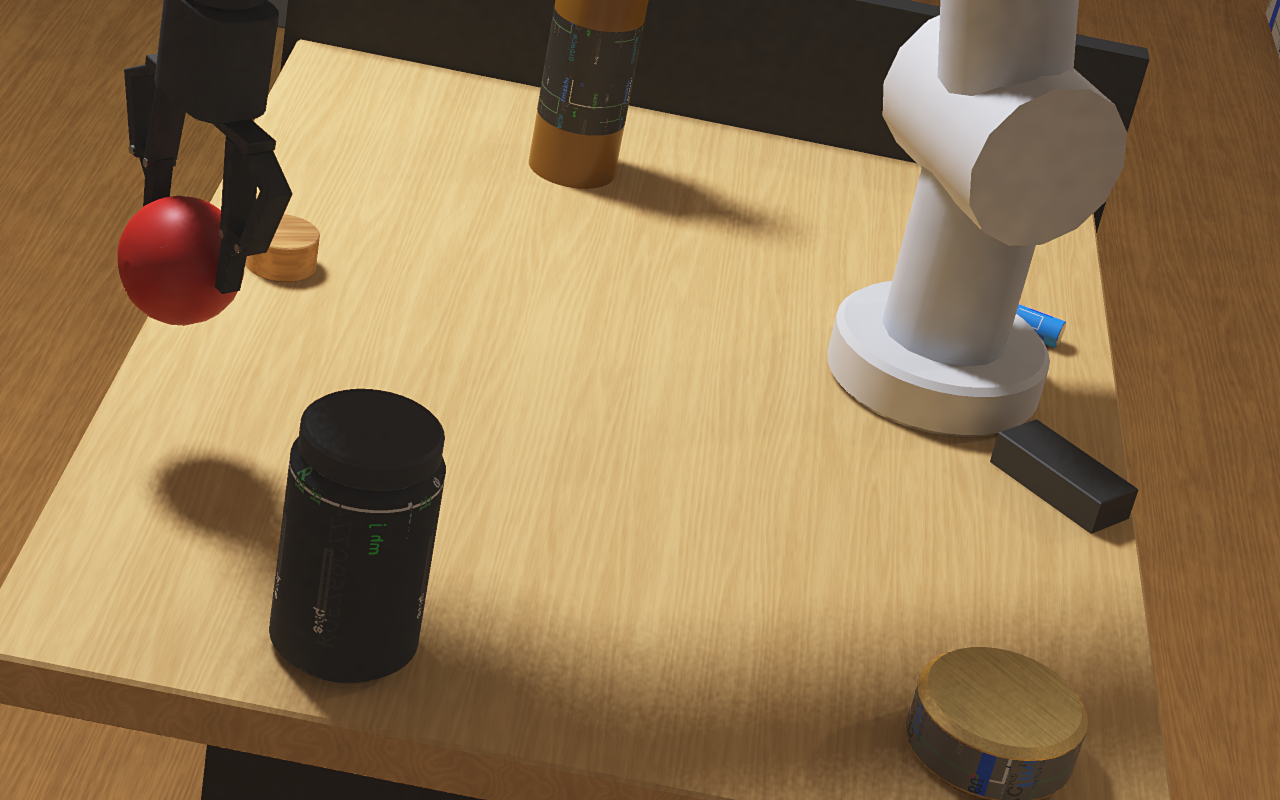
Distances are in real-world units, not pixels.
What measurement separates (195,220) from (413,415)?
18.4cm

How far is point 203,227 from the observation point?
4.207 feet

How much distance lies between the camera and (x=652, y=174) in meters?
1.732

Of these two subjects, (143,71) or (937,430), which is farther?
(937,430)

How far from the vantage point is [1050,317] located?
161.6 cm

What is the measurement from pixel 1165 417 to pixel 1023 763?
203.3 centimetres

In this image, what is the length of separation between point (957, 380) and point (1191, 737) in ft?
4.066

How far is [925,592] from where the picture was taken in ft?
4.467

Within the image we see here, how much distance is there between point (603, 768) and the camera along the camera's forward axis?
3.908 feet

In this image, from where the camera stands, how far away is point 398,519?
3.803 ft

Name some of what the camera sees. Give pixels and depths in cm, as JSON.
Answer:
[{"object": "cylinder", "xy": [288, 252], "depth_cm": 151.1}, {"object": "box", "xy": [1064, 476], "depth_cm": 144.6}]

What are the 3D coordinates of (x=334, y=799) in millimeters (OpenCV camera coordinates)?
(-263, 344, 2178)

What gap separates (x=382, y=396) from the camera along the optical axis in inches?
46.95

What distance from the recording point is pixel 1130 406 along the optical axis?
3.182 metres

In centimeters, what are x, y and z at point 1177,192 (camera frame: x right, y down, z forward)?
(79.9, -30.8, 375.6)

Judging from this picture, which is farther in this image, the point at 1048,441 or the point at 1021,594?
the point at 1048,441

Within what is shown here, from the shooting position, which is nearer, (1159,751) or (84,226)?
(1159,751)

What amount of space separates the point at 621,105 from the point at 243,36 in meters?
0.492
